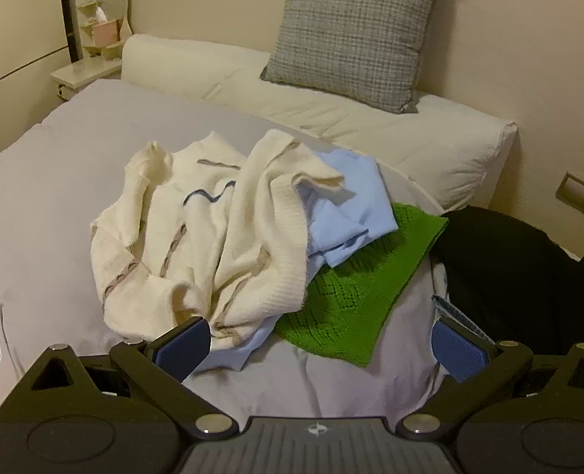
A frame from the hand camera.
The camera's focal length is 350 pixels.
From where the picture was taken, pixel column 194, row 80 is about 43.1 inches away.
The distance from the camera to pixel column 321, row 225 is 21.3 inches.
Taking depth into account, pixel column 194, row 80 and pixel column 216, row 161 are 21.4 inches apart.
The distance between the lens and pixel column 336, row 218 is 21.5 inches.
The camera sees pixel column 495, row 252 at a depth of 24.5 inches.
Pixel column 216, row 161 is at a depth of 29.3 inches.
